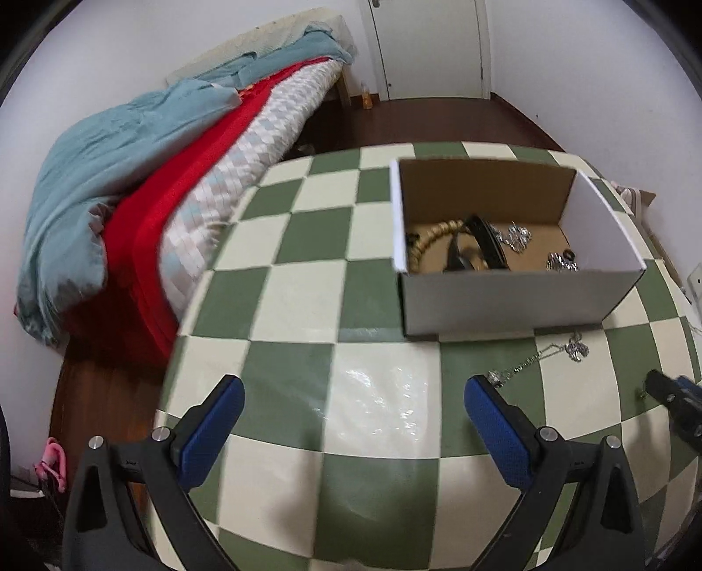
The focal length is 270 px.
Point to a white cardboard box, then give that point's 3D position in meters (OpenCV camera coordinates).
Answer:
[503, 304], at (0.091, 0.004, 0.145)

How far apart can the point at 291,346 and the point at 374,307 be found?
0.071 metres

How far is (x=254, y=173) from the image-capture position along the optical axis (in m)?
0.442

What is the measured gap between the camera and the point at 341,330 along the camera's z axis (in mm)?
203

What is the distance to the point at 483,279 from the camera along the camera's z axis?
0.129 metres

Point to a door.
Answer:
[431,49]

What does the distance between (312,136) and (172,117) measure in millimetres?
1210

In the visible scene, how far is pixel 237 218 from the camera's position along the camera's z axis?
0.321 m

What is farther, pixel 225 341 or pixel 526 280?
pixel 225 341

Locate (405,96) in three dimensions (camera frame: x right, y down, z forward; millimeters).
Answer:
(424, -1645, 1714)

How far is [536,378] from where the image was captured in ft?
0.494

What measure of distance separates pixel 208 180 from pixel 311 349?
366mm

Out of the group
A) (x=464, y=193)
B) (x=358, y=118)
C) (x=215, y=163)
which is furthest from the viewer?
(x=358, y=118)

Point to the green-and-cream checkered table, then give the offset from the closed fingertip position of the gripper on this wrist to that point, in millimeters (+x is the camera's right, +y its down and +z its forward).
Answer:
(307, 308), offset (-38, -26, 90)

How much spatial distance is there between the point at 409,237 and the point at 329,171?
17.8 centimetres

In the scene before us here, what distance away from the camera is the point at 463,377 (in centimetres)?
16.5

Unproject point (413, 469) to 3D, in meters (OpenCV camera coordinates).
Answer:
(0.037, 0.105, 0.139)

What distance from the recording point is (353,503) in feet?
0.435

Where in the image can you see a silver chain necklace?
(544, 355)

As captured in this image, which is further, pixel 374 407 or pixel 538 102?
pixel 538 102

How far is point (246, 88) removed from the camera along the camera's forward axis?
1.133m
